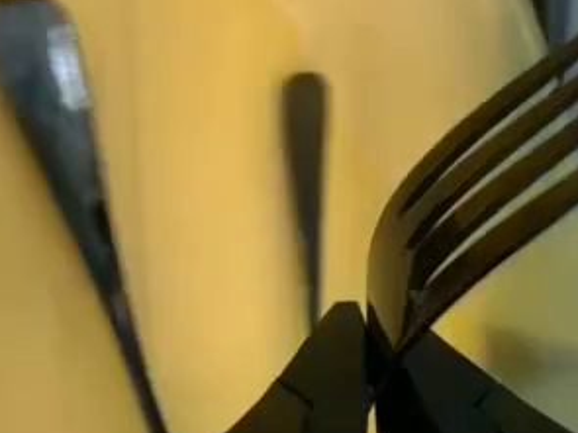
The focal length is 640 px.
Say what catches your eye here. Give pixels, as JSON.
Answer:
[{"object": "black fork", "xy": [547, 122]}]

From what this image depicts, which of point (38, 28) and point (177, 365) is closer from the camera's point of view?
point (38, 28)

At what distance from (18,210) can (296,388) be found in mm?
90

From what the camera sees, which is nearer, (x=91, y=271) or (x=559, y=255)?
(x=91, y=271)

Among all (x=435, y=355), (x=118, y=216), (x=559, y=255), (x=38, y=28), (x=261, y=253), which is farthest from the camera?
(x=559, y=255)

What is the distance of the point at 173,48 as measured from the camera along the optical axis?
0.16 metres

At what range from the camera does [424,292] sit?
8.8 centimetres

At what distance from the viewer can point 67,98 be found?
138 millimetres

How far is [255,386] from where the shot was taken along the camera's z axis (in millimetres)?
190

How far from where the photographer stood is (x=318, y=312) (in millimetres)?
205

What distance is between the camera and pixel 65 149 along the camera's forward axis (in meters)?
0.14

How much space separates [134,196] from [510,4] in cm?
18.1

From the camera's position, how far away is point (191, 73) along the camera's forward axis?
16.2 centimetres

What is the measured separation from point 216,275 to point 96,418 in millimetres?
47

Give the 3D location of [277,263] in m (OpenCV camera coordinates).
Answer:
(-0.003, 0.014, 0.190)

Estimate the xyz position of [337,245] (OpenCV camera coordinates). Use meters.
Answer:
(0.016, 0.010, 0.207)

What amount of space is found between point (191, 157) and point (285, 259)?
0.05 meters

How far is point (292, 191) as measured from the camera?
0.628 ft
